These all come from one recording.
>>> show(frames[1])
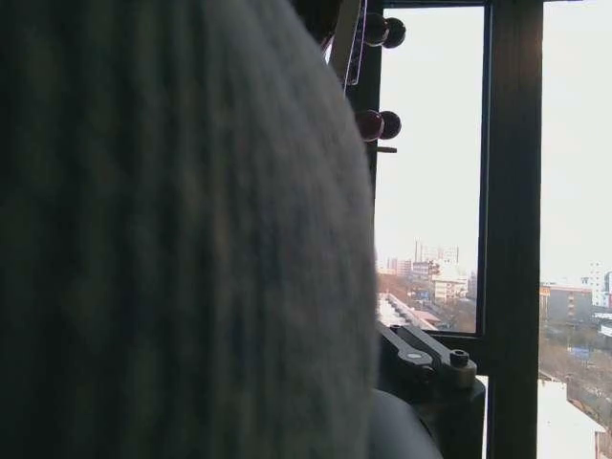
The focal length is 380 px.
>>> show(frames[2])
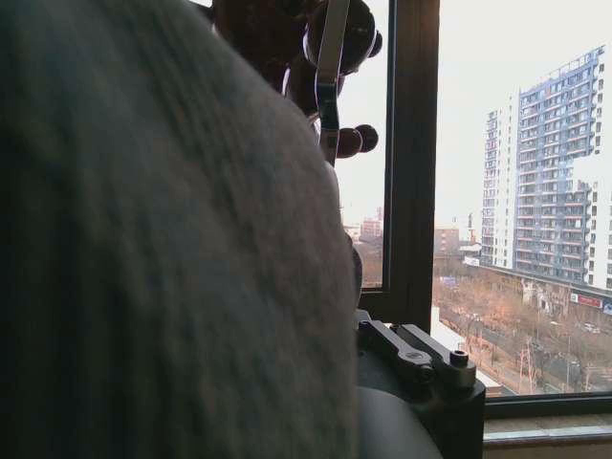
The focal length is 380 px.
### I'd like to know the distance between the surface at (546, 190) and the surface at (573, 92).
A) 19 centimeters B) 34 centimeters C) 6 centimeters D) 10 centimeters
B)

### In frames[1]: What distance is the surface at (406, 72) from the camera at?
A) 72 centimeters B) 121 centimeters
B)

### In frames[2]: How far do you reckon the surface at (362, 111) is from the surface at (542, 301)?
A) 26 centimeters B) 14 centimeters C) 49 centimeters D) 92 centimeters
D)

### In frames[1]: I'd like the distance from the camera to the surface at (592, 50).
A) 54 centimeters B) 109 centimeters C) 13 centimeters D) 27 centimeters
B)

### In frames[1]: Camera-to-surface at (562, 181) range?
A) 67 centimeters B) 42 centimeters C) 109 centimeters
C)

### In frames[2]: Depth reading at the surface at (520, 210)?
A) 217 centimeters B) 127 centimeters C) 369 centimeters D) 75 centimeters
B)

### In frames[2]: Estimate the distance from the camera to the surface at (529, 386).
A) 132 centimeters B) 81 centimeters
A)

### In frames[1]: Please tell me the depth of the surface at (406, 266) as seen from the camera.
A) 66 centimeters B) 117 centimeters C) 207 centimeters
B)

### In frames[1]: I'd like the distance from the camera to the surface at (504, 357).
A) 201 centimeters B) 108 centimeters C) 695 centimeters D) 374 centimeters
B)

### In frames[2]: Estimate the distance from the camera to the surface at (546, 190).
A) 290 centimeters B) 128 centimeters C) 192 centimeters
B)

